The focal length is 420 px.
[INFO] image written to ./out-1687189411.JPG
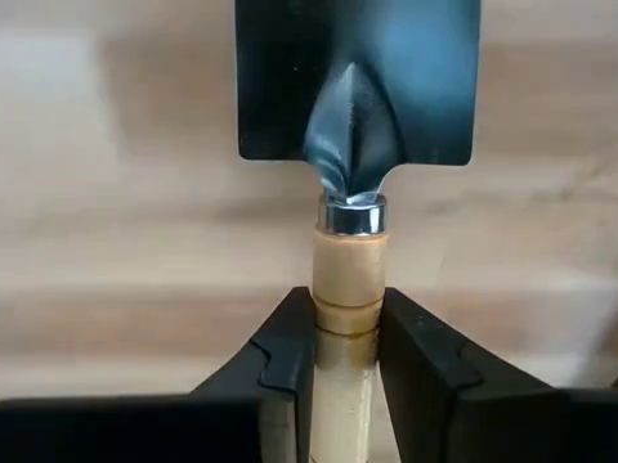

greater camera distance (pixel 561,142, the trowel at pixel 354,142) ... pixel 561,142
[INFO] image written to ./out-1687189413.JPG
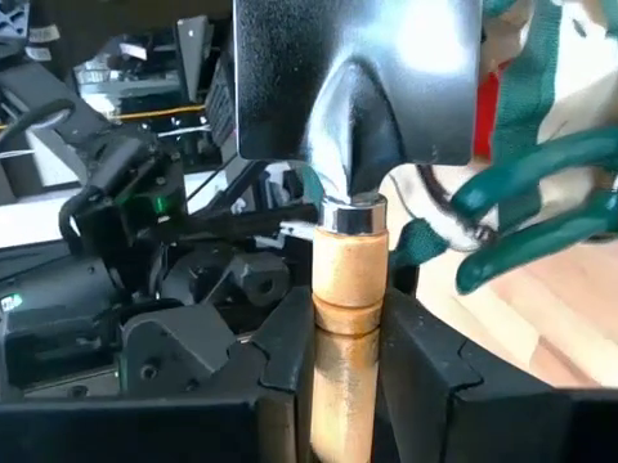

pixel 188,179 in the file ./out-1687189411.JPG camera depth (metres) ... 0.123
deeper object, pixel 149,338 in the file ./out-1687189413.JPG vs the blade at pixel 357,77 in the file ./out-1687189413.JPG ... pixel 149,338 in the file ./out-1687189413.JPG
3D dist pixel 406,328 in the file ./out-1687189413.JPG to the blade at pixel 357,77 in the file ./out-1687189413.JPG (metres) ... 0.050
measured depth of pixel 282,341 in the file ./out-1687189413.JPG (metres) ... 0.073
